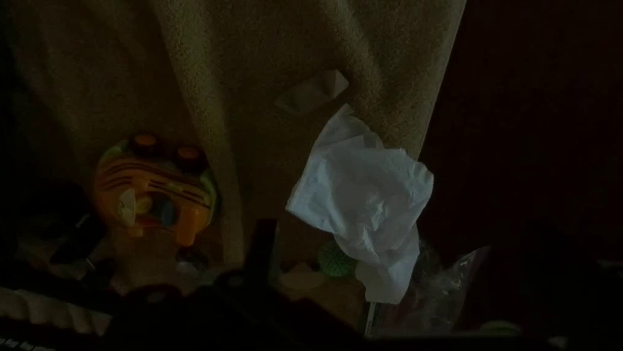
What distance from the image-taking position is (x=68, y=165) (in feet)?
1.54

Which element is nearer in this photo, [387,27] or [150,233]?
[387,27]

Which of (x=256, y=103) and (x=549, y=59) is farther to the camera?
(x=256, y=103)

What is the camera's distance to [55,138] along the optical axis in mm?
453

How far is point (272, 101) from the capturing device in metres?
0.40

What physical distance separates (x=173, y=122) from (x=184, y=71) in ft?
0.20

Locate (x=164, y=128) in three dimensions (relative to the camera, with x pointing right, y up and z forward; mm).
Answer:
(-140, 44, 430)

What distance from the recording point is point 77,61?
404mm

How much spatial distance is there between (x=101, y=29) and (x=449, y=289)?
40.9cm

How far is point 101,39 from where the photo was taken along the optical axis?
0.39 meters

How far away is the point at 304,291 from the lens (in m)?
0.53

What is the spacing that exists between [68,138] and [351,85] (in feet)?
0.94

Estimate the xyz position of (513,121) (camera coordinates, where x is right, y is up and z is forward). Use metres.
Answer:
(0.173, 0.046, 0.383)

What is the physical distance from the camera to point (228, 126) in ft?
1.39

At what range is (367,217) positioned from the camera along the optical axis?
16.49 inches

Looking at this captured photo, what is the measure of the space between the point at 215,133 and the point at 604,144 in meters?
0.34

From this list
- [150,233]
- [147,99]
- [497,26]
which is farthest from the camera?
[150,233]

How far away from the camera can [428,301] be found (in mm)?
471

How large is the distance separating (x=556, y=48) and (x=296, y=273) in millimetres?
326

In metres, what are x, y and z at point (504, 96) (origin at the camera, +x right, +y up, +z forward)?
(0.161, 0.066, 0.372)

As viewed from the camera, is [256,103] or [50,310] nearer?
[256,103]

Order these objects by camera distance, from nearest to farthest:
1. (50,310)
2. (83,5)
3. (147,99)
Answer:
1. (83,5)
2. (147,99)
3. (50,310)

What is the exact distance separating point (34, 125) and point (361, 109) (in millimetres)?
323
